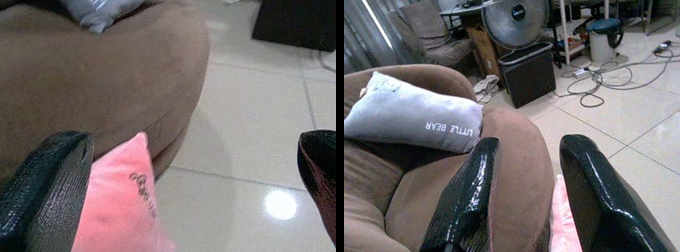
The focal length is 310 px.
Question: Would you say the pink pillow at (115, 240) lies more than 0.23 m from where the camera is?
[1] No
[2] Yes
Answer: [2] Yes

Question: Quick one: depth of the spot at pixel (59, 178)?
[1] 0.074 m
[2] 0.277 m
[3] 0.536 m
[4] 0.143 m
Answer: [1] 0.074 m

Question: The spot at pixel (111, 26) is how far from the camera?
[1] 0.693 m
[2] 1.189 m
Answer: [1] 0.693 m

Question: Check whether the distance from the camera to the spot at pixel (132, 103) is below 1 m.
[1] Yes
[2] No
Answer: [1] Yes

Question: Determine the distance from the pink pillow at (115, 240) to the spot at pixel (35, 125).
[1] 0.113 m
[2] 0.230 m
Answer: [2] 0.230 m

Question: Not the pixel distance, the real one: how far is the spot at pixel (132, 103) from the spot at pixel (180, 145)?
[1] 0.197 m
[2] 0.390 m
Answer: [2] 0.390 m

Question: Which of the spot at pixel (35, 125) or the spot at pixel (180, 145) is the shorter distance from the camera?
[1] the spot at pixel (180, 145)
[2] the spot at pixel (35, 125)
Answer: [2] the spot at pixel (35, 125)

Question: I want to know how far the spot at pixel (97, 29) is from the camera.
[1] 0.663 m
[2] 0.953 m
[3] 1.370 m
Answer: [1] 0.663 m

